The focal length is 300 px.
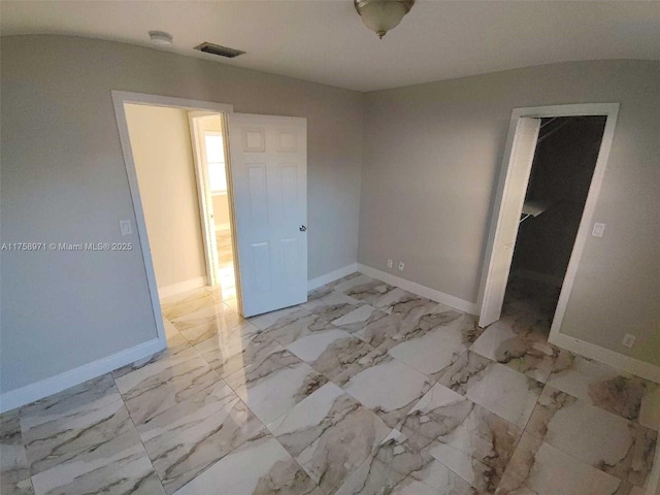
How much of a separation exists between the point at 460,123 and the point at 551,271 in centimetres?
260

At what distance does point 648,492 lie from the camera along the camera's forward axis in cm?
162

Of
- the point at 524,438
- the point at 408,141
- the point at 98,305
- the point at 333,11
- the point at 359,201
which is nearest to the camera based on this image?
the point at 333,11

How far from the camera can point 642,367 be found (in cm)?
244

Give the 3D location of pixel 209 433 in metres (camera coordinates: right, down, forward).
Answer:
(-0.79, 1.22, 1.94)

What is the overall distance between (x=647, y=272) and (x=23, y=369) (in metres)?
4.69

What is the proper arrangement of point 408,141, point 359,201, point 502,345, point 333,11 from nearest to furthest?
point 333,11 < point 502,345 < point 408,141 < point 359,201

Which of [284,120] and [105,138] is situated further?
[284,120]

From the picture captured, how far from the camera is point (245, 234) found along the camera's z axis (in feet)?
9.79

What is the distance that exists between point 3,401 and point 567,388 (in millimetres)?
4136

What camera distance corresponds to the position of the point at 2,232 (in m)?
1.88

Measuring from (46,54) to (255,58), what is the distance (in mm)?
1303

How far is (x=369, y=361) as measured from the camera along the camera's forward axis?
8.59 feet

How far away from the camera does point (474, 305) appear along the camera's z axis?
131 inches

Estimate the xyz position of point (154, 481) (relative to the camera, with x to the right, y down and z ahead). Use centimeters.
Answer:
(-99, 131, 167)

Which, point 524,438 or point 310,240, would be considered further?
point 310,240

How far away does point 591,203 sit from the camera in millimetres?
2416

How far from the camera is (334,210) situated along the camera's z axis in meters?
3.92

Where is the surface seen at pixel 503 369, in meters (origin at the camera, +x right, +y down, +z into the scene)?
(1.47, 1.04, 2.52)

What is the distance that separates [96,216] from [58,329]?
88 cm

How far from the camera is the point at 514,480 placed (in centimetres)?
168

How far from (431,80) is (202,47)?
7.26 ft
